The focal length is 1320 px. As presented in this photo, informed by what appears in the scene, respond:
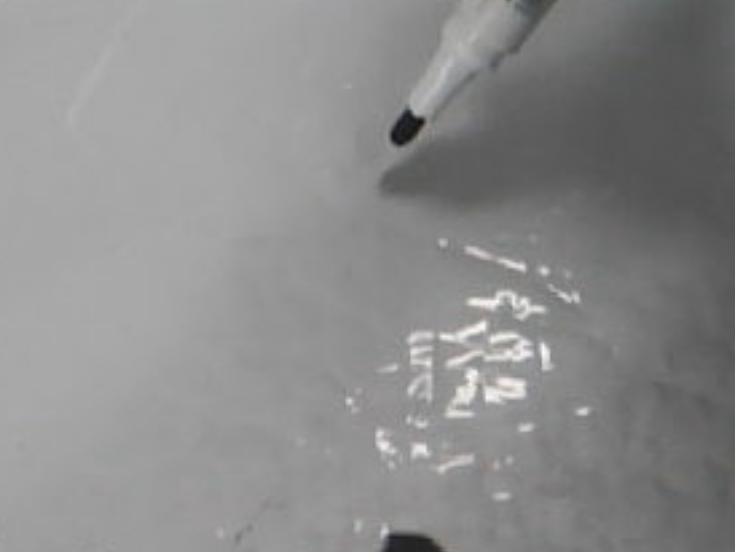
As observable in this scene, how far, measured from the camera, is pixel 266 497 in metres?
0.230

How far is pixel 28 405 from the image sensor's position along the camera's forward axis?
8.47 inches

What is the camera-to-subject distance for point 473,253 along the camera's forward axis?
271 millimetres

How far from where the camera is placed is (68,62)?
24.2 centimetres

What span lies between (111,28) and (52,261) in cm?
5.1

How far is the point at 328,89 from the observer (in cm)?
26.9

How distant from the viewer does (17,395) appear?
215 mm

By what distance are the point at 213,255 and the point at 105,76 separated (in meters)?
0.040

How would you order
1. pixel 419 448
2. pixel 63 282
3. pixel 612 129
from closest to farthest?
pixel 63 282 < pixel 419 448 < pixel 612 129

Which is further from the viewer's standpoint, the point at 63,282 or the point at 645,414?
the point at 645,414

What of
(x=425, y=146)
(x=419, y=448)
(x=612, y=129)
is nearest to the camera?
(x=419, y=448)

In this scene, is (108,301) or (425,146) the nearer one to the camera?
(108,301)

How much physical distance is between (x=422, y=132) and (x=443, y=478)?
72 mm

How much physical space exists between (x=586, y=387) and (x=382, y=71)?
76 mm

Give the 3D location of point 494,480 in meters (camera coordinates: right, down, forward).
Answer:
(0.023, 0.038, 0.254)

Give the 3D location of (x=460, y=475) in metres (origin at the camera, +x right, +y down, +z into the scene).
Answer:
(0.017, 0.037, 0.250)

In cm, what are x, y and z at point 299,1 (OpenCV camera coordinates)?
(-1.4, -5.7, 27.4)

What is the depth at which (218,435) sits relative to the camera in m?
0.230

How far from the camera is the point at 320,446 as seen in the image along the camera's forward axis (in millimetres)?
239

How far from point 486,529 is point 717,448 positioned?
2.33 inches

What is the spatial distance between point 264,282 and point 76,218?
37 millimetres

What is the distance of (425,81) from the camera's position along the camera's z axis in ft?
0.852
